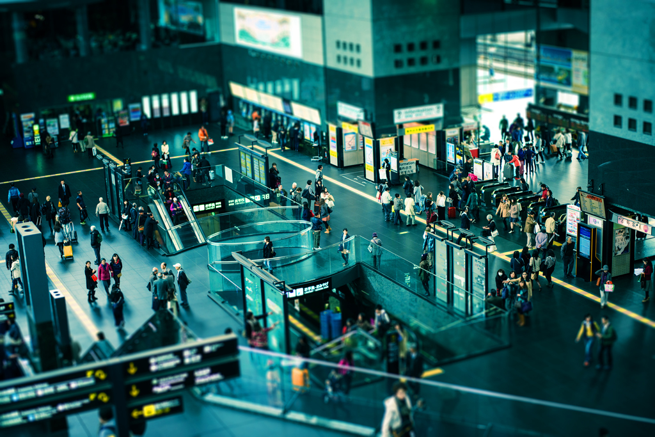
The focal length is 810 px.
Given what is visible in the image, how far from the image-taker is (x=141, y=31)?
53688mm

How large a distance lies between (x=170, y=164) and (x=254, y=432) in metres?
24.2

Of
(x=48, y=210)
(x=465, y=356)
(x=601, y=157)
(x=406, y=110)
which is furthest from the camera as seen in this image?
(x=406, y=110)

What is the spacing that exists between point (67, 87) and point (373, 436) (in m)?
40.9

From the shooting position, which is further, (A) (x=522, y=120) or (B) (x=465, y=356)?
(A) (x=522, y=120)

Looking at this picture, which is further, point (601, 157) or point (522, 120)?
point (522, 120)

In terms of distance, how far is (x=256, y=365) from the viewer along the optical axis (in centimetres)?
1708

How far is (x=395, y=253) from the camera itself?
28594 mm

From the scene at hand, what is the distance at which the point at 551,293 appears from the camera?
82.3 ft

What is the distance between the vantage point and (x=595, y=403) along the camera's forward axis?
18.6 metres

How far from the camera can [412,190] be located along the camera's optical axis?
33.5m

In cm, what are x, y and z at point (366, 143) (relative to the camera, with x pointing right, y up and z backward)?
(180, 351, -3766)

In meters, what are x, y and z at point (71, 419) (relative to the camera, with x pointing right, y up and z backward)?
(-5.62, -4.42, -17.81)

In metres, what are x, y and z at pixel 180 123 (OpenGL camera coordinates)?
(-9.81, 6.33, -54.09)

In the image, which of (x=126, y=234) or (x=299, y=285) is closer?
(x=299, y=285)

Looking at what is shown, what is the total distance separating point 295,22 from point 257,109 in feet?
23.9

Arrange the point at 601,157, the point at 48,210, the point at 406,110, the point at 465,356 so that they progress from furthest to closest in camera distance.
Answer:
the point at 406,110
the point at 48,210
the point at 601,157
the point at 465,356

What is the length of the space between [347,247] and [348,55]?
20.0m

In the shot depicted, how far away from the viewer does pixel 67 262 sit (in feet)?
96.3

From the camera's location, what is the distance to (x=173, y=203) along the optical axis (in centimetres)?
3269

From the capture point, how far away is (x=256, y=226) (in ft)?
101

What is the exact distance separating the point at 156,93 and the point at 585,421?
1644 inches

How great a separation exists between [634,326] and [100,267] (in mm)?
16319
